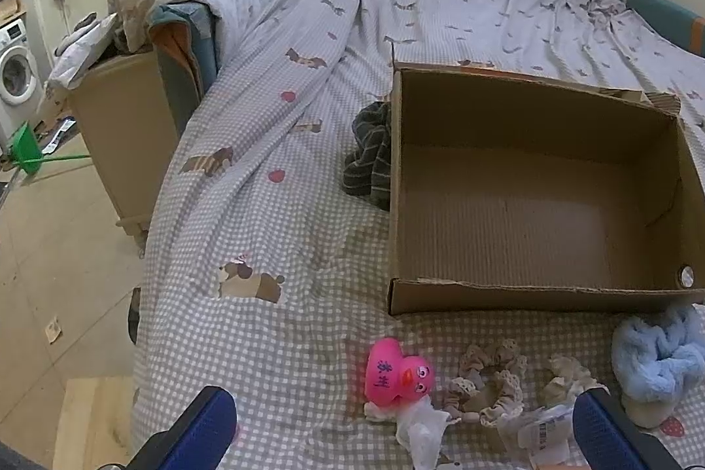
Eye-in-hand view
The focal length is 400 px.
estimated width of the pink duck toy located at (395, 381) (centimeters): 4.2
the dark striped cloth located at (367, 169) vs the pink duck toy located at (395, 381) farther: dark striped cloth
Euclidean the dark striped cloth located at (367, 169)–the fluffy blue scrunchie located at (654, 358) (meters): 0.327
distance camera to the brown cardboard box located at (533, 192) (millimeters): 389
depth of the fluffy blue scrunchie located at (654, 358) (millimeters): 261
